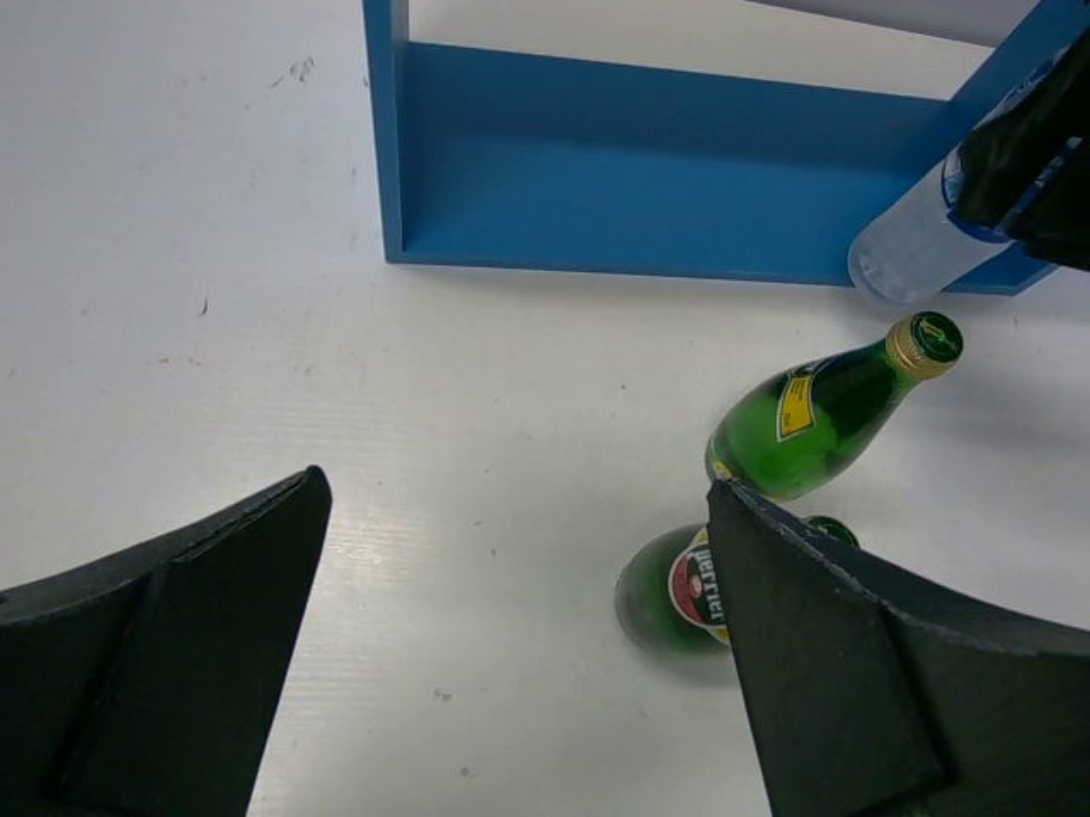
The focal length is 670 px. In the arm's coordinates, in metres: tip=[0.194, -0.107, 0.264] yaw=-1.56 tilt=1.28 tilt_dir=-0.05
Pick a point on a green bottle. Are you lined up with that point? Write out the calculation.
Green bottle: at (811, 417)
Where the gripper would land if lowered straight down: (444, 610)
Error right in the image ≈ 0.170 m
Error up in the image ≈ 0.086 m
Image right, in the arm's axes = (cos(yaw), sin(yaw)) = (cos(-1.56), sin(-1.56)) = (0.011, -1.000)
Image up, in the arm's axes = (-sin(yaw), cos(yaw)) = (1.000, 0.011)
Move = error right · image right + error up · image up = 0.170 · (0.011, -1.000) + 0.086 · (1.000, 0.011) = (0.088, -0.169) m
New position = tip + move = (0.194, -0.107) + (0.088, -0.169) = (0.282, -0.276) m
Distance to move = √(0.088² + (-0.169)²) = 0.191 m
Lined up (within 0.02 m)? 0.191 ≥ 0.02, so no
